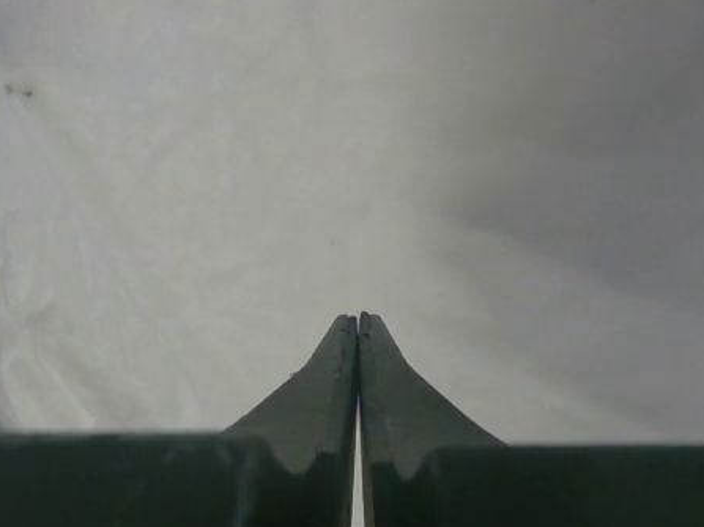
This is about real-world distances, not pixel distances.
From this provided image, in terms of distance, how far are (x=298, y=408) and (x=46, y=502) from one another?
0.190 ft

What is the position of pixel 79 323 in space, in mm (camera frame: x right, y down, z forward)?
(-150, 33, 341)

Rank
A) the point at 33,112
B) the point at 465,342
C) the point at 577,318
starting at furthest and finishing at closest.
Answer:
1. the point at 33,112
2. the point at 465,342
3. the point at 577,318

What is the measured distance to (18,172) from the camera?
0.320 metres

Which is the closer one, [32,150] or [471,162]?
[471,162]

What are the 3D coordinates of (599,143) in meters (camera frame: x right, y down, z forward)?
(0.056, -0.027, 0.138)

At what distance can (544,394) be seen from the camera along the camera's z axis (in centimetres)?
17.2

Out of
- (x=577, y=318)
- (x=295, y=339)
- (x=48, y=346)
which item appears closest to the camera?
(x=577, y=318)

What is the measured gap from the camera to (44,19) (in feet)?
0.832

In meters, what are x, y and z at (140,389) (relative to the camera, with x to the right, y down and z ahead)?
(-0.110, 0.066, 0.324)

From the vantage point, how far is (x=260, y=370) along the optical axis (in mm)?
252

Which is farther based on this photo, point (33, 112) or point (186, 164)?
point (33, 112)

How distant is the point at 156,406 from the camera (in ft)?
1.055

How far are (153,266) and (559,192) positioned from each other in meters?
0.186

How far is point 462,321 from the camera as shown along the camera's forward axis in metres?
0.181

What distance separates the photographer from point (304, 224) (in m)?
0.206

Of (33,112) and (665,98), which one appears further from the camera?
(33,112)

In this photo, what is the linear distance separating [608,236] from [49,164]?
0.259 metres

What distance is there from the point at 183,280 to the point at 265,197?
0.071m

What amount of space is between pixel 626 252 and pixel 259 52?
122mm

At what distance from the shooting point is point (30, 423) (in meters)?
0.448

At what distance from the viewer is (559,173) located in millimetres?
146

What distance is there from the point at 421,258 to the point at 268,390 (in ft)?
0.349
